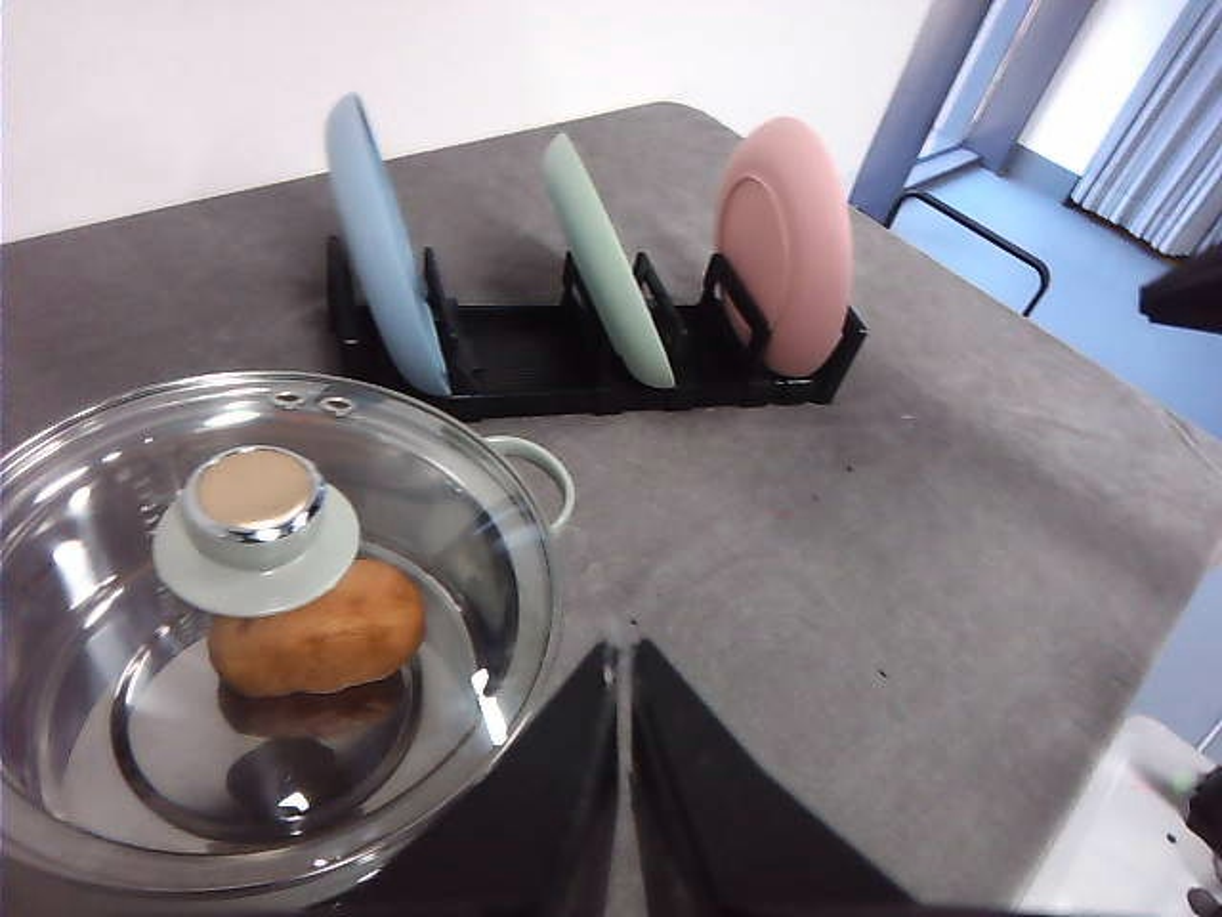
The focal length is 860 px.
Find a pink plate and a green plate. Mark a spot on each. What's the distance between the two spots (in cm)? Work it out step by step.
Pink plate: pixel (787, 239), depth ≈ 62.1 cm
Green plate: pixel (608, 260), depth ≈ 58.4 cm
Gap across the image ≈ 12.9 cm
Depth gap = 62.1 − 58.4 = 3.7 cm
Straight-line distance = √(gap across the image² + depth gap²) = √(12.9² + 3.7²) = 13.4 cm
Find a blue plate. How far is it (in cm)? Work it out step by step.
Position in the image: (379, 239)
Edges: (336, 101), (423, 392)
Size in pixels = √((423 − 336)² + (392 − 101)²) = 304 px
Physical size ≈ 18.5 cm
Distance = focal length × physical size ÷ size in pixels = 860 × 18.5 ÷ 304 = 52.3 cm
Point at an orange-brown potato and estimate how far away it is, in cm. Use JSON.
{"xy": [319, 629], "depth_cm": 38.9}
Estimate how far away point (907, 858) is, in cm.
47.7
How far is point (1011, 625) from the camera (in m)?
0.62
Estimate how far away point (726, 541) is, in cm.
61.3
